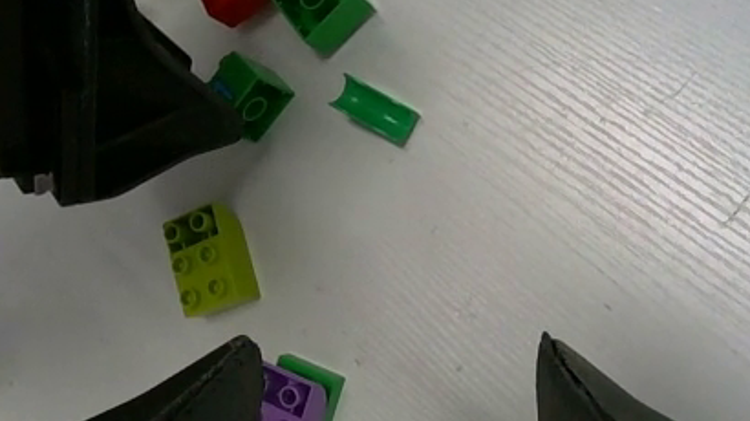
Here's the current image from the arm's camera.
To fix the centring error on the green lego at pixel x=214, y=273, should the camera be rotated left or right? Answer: Left
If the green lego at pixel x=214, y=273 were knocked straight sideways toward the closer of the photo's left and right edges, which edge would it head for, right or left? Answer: Left
